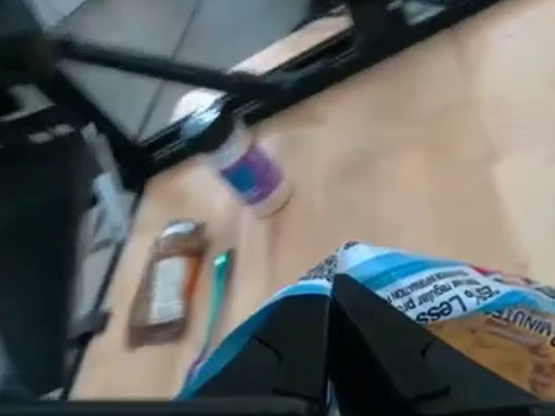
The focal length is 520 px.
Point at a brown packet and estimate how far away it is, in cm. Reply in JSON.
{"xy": [160, 308], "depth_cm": 47.5}
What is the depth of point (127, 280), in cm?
57.4
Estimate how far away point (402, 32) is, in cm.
53.7
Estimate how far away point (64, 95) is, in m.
0.622
